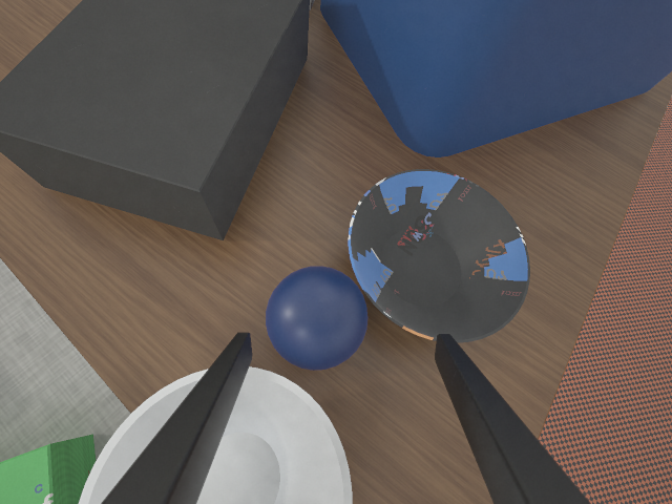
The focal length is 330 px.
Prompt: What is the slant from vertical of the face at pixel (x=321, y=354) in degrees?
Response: ~38°.

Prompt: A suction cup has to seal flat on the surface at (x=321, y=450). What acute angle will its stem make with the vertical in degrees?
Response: ~56°.

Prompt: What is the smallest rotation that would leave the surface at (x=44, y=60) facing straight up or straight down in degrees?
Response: ~0°.

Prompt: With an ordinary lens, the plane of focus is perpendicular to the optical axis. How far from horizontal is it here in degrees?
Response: ~24°.

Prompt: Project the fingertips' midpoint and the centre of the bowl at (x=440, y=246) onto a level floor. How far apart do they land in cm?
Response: ~9.2 centimeters.

